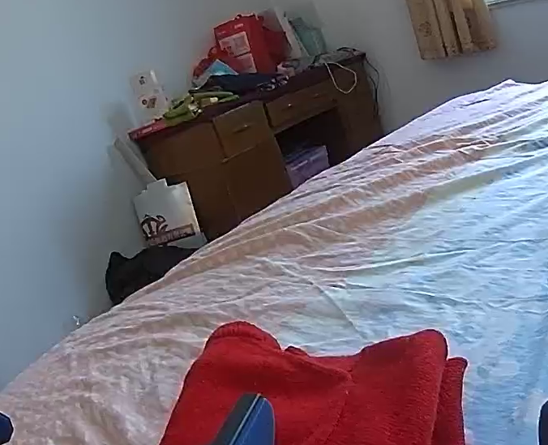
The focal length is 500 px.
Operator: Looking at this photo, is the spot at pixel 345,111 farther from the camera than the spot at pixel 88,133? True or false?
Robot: True
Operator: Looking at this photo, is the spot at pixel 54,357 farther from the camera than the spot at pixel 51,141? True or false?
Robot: False
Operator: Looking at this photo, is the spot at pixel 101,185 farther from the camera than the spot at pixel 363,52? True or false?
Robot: False
